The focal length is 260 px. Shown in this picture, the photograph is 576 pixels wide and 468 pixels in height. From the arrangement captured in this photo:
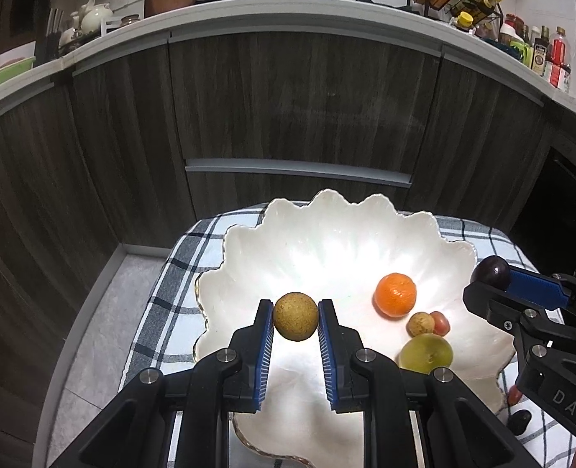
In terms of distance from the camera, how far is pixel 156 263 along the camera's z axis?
910 mm

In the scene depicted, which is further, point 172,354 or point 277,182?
point 277,182

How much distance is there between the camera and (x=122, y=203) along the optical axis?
0.721 meters

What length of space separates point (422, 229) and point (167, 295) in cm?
29.3

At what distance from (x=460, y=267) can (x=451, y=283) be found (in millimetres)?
20

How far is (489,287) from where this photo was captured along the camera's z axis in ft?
0.337

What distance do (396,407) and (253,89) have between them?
56.6 cm

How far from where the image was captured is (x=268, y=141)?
1.853ft

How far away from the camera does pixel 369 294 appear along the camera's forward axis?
0.850 ft

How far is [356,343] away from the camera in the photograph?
0.275 ft

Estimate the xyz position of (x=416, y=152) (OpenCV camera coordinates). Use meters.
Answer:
(0.305, -0.196, 0.536)

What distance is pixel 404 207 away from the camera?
2.105 feet

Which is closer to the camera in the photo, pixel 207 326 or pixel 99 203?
pixel 207 326

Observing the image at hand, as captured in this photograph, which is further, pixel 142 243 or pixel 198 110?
pixel 142 243

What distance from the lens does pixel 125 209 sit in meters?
0.736

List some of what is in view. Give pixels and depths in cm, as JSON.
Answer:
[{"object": "bowl", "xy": [319, 225], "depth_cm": 28.7}, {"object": "dimpled orange mandarin", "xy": [395, 295], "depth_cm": 22.1}, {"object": "round tan fruit", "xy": [295, 316], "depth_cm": 10.6}, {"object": "small red fruit", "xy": [441, 322], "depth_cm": 21.3}, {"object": "small tan fruit", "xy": [421, 324], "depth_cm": 20.8}]

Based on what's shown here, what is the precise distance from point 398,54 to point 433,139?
0.216m

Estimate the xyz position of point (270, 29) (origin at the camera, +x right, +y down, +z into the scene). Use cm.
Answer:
(-3.8, -40.4, 39.0)
